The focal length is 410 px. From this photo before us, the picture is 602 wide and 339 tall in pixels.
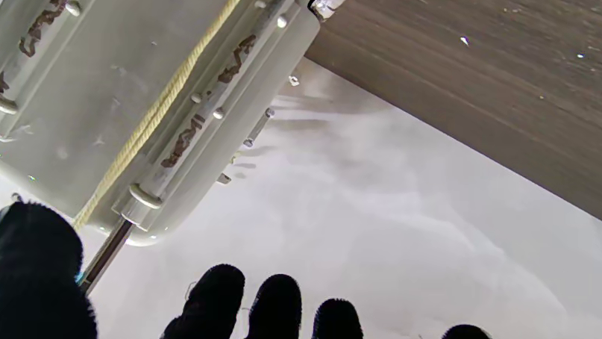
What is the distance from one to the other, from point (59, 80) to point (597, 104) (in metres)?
0.362

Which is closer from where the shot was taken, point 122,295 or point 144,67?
point 144,67

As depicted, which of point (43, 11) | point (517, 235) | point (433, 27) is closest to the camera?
point (43, 11)

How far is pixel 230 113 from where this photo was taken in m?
0.287

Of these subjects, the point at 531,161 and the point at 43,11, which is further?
the point at 531,161

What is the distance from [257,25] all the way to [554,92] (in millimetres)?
218

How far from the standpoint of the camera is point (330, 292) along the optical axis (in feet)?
1.613

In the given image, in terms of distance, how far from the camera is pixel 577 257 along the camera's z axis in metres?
0.454

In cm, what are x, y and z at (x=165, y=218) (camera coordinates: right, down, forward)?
(-10.0, 3.6, 28.6)

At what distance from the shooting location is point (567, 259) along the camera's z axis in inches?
17.91

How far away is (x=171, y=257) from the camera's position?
53.9 cm

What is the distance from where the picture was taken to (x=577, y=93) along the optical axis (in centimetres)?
30.9

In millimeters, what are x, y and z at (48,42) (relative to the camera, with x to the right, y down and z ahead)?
(-159, -81, 238)

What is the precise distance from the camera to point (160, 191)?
276 mm

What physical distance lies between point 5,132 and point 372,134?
40.0 centimetres

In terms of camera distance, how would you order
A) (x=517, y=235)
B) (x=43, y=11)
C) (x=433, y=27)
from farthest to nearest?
(x=517, y=235) > (x=433, y=27) > (x=43, y=11)

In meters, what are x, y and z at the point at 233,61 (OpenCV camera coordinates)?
(-0.047, -0.073, 0.276)

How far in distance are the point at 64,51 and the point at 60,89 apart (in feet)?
0.080

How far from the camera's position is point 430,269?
0.478 meters

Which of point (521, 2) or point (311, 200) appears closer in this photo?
point (521, 2)

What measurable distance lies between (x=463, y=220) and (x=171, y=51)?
0.368 meters

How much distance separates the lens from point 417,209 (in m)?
0.497

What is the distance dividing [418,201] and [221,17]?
0.331m
